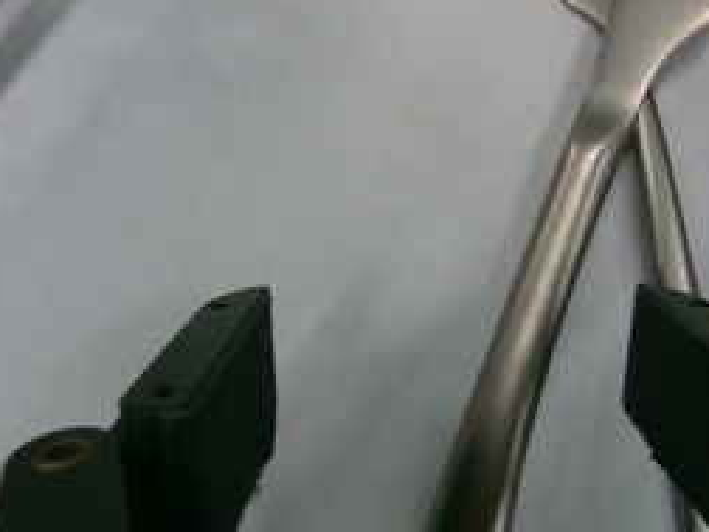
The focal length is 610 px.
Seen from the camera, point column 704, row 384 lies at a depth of 3 in.
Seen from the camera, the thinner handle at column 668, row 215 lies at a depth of 5 in.
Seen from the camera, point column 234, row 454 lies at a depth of 3 in.
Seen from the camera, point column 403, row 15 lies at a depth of 5 in.
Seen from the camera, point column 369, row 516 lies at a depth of 5 in.
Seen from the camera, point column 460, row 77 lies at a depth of 5 in.
